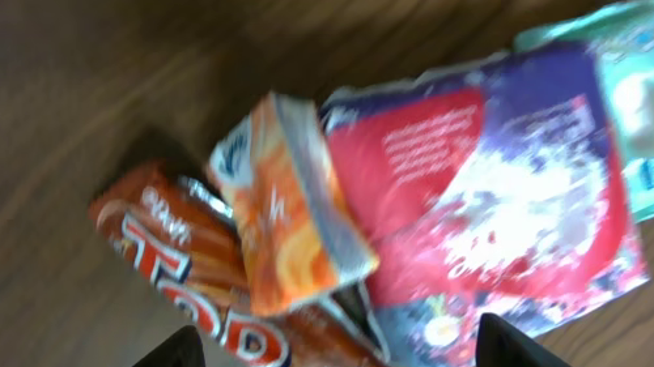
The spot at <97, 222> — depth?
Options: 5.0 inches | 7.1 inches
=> 7.1 inches
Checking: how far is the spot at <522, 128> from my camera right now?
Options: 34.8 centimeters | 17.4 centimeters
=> 17.4 centimeters
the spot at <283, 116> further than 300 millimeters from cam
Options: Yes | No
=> No
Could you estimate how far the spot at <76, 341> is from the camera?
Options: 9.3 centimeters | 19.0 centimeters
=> 19.0 centimeters
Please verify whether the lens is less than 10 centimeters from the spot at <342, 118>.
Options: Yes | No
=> No
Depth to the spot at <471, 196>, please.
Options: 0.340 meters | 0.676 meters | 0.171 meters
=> 0.171 meters
